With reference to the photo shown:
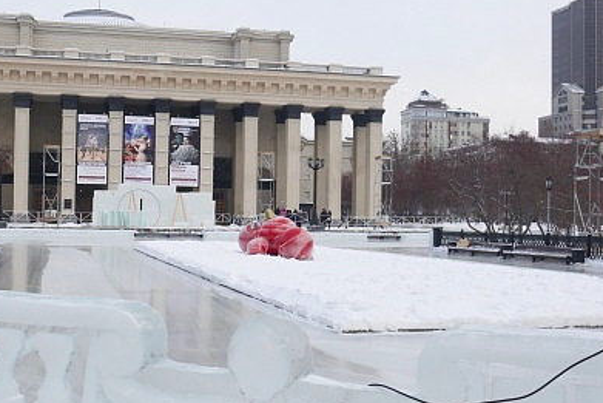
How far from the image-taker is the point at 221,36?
78220mm

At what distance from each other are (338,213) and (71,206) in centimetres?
2440

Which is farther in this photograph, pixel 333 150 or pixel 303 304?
pixel 333 150

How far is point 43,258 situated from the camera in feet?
77.4

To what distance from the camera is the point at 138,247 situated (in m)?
31.8

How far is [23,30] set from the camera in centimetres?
7261

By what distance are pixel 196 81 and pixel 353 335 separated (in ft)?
213

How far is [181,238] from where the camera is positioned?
39.2 m

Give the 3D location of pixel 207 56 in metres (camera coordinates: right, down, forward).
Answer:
(-8.94, -13.65, 75.14)

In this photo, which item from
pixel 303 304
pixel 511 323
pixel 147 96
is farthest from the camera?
pixel 147 96

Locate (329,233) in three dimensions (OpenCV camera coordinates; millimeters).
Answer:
(1471, 1773, 43203)

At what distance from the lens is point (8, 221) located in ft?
183

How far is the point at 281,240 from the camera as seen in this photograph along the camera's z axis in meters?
22.0

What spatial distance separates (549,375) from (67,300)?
5.63 feet

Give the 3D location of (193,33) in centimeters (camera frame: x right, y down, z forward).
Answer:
(-1055, -1628, 7732)

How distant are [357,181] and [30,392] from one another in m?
70.4

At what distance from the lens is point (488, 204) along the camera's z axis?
57.2m

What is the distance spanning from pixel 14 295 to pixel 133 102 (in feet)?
229

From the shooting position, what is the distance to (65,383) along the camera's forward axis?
2.81m

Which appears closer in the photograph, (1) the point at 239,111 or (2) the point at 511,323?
(2) the point at 511,323

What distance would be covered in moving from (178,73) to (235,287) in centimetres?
5899

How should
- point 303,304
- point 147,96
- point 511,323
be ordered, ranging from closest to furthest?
1. point 511,323
2. point 303,304
3. point 147,96

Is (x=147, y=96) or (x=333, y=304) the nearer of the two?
(x=333, y=304)
